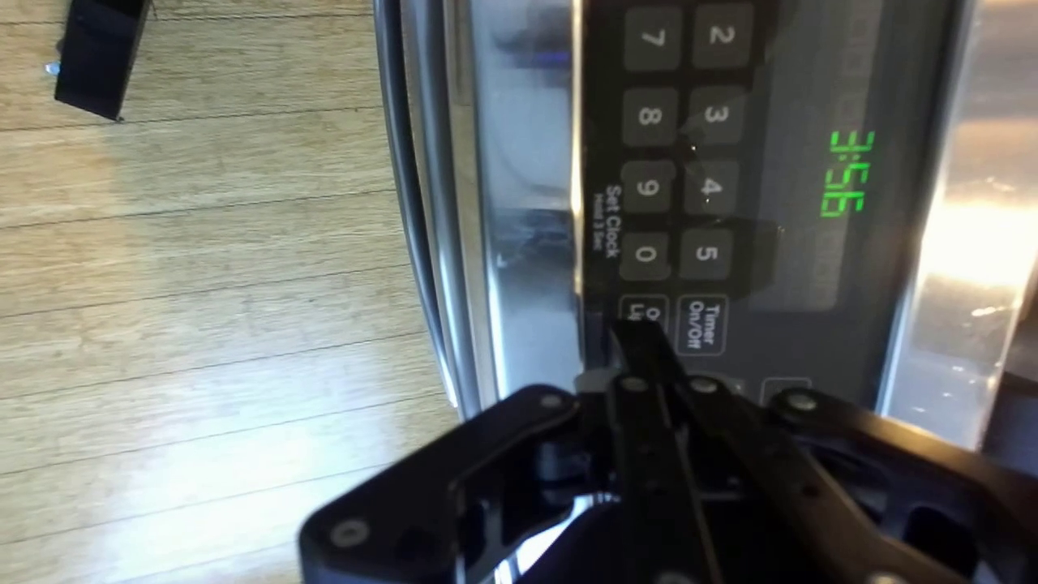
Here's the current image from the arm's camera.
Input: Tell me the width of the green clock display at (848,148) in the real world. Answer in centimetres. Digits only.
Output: 1.2
